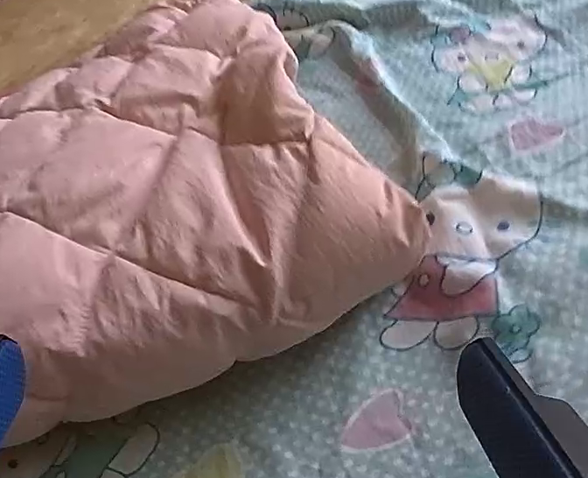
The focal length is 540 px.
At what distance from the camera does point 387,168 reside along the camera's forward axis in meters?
0.31

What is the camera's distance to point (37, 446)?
0.847 feet

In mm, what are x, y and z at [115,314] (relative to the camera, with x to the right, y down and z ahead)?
(-68, 30, 198)

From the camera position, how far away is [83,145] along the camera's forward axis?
248 millimetres

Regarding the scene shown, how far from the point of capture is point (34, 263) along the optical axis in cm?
20.8

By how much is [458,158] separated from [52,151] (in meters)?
0.22

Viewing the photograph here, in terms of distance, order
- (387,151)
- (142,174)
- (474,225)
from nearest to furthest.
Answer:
(142,174)
(474,225)
(387,151)

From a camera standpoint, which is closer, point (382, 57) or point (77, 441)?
point (77, 441)

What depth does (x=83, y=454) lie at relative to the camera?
0.25 m

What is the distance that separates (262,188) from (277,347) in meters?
0.07

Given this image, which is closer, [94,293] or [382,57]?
[94,293]

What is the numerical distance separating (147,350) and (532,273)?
17.0cm

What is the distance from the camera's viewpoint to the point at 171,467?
0.761 ft

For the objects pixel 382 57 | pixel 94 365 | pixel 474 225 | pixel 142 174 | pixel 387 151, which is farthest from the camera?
pixel 382 57

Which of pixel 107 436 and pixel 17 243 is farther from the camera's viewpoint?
pixel 107 436

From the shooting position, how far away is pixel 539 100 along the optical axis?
1.010 ft

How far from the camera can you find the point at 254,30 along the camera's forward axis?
0.31 metres

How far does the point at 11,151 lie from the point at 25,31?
0.62 meters

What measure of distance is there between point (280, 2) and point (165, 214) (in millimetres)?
316

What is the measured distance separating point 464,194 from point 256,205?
0.388 ft

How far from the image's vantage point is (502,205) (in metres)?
0.26

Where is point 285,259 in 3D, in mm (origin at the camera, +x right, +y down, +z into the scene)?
(-3, 8, 203)

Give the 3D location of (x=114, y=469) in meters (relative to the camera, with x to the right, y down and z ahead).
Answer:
(-0.086, 0.116, 0.238)
